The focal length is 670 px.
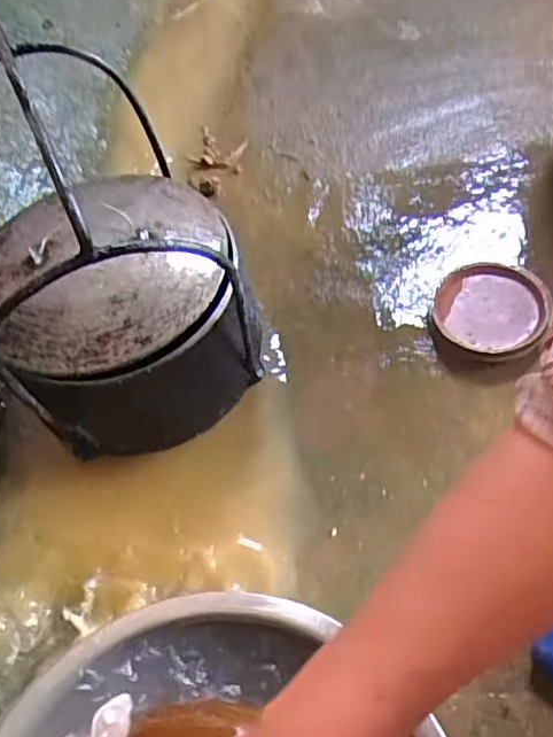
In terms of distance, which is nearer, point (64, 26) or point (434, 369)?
point (434, 369)

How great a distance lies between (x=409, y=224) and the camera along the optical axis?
810mm

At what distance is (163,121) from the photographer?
105.5 centimetres

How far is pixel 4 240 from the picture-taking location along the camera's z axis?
64.5 centimetres

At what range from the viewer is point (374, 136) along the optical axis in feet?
3.011

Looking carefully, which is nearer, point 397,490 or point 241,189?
point 397,490

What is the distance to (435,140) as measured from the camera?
2.925 feet

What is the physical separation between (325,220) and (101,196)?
30.7 cm

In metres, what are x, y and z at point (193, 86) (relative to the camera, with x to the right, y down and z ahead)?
(-0.126, -0.428, 1.047)

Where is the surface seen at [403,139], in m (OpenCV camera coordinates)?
(0.168, -0.301, 0.896)

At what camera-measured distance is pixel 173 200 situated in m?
0.634

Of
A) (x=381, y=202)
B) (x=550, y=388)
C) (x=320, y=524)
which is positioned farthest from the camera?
(x=381, y=202)

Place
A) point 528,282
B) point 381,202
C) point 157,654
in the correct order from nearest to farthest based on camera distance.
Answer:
point 157,654
point 528,282
point 381,202

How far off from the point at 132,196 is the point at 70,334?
16.1 centimetres

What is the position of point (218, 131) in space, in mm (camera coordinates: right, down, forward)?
(-80, -330, 954)

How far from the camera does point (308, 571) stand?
61.3 centimetres

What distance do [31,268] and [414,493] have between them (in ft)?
1.337

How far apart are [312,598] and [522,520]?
13.99 inches

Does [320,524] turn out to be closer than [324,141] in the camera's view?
Yes

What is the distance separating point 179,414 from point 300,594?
201 millimetres

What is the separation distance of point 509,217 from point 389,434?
316 mm

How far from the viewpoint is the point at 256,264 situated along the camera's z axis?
82.9 cm

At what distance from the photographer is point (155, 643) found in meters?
0.500
